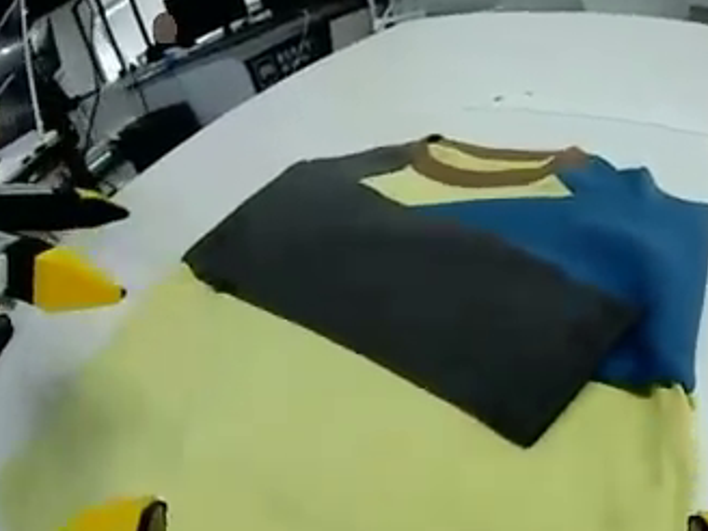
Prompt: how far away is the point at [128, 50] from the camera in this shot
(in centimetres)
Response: 494.0 cm.

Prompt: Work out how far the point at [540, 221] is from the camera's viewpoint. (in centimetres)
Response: 25.2 cm.

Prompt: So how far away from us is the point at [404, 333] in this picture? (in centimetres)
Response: 21.8 cm.

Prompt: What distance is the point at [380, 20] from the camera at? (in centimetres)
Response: 221.4 cm.

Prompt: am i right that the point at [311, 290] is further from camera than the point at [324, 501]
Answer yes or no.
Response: Yes.

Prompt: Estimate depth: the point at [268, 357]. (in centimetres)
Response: 23.9 cm.

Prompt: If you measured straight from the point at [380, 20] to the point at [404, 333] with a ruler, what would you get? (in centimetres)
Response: 241.9 cm.

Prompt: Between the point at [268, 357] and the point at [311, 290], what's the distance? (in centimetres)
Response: 4.8 cm.

